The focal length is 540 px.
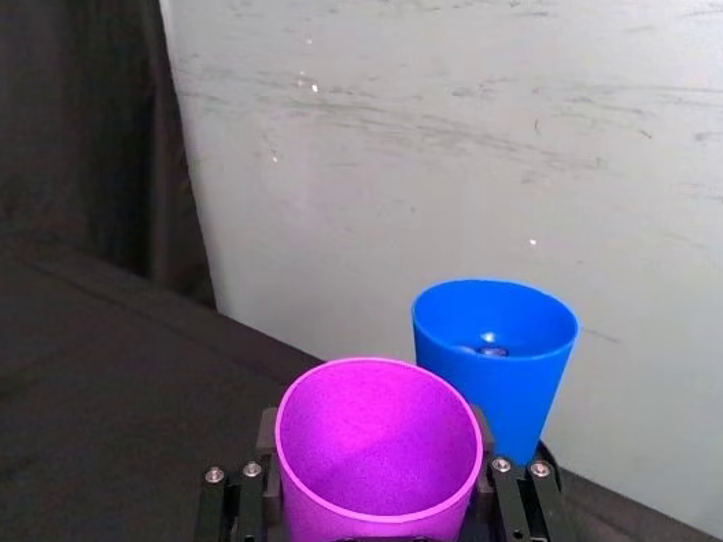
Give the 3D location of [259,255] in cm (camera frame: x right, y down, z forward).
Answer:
(-17.6, -2.6, 92.8)

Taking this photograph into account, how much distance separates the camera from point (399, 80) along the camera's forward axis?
0.639m

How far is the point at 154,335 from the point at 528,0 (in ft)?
1.596

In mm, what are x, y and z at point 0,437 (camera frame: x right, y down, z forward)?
(-267, 123, 387)

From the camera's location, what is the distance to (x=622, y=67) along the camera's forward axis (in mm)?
498

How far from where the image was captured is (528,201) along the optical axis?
0.601 metres

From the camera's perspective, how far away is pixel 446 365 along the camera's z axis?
0.646 ft

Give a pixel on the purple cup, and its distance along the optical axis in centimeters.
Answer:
[377,448], 17.1 centimeters

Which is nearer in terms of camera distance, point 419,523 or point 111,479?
point 419,523

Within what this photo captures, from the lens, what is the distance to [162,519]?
33.1 centimetres

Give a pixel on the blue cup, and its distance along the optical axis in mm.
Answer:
(494,360), 187 mm

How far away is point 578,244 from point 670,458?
263 millimetres

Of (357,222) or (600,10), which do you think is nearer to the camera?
(600,10)

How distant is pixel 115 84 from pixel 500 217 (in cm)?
59.6

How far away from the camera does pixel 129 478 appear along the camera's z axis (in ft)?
1.174

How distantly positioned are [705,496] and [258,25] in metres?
0.795

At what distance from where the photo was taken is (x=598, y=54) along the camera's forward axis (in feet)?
1.657

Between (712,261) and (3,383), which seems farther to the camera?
(712,261)

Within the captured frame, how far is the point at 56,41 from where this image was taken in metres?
0.698
